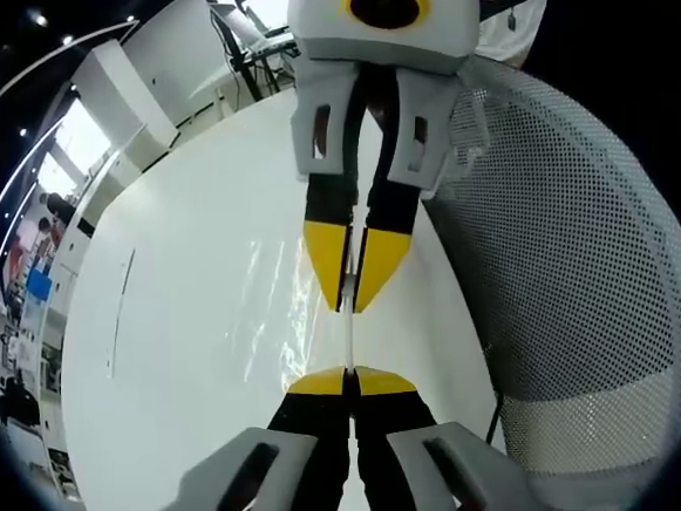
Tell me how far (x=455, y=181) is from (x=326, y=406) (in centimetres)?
24.3

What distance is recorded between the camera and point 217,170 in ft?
1.53

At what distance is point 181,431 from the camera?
0.20 m

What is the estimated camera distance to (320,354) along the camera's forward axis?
0.721 ft

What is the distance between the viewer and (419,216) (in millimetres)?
264

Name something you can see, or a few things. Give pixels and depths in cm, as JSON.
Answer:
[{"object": "zip bag", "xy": [283, 309], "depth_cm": 25.5}, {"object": "tabletop", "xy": [176, 356], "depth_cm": 26.1}]

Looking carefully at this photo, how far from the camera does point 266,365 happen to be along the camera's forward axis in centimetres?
22.8

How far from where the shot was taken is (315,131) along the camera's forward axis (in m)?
0.11

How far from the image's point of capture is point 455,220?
0.809 ft

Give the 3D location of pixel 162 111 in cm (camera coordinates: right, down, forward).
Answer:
(-296.8, -234.4, 277.8)

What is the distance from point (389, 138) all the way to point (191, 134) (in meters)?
4.21

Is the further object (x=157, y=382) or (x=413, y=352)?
(x=157, y=382)

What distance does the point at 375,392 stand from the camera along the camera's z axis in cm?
8.5

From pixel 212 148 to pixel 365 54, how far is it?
0.61 meters

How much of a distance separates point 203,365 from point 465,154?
1.225 feet

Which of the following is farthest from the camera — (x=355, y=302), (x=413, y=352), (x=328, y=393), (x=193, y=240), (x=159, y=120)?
(x=159, y=120)

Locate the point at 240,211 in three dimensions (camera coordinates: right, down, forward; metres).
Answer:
(-0.155, -0.068, 0.361)

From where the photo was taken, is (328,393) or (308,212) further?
(308,212)
